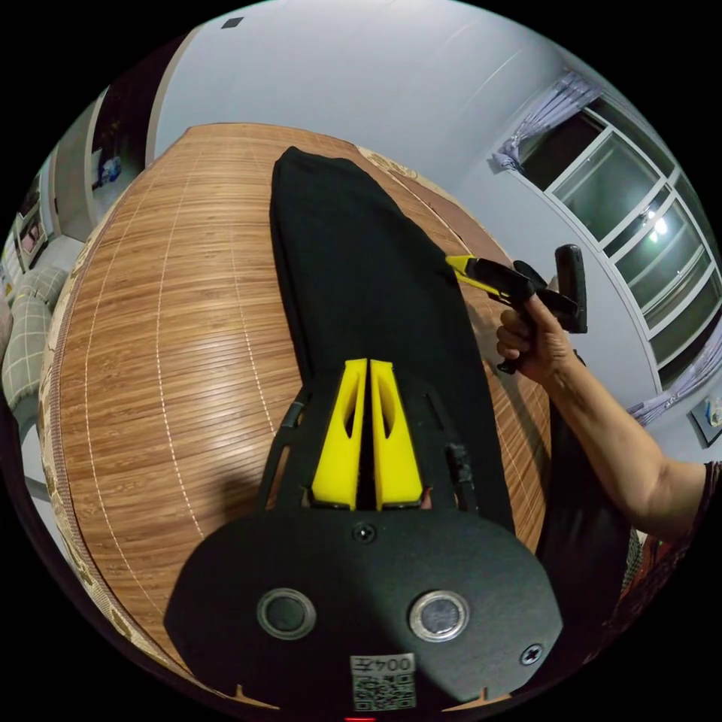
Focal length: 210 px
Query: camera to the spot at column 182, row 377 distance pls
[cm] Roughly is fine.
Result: Looks like 14 cm.
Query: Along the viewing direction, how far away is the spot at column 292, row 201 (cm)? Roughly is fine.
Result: 28 cm from the camera.
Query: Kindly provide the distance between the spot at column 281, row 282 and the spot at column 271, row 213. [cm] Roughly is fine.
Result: Close to 16 cm.
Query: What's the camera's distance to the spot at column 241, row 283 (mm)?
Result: Somewhere near 200 mm.
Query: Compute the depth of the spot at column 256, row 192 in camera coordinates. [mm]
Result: The depth is 285 mm.
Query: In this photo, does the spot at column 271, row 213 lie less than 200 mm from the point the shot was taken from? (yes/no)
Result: no
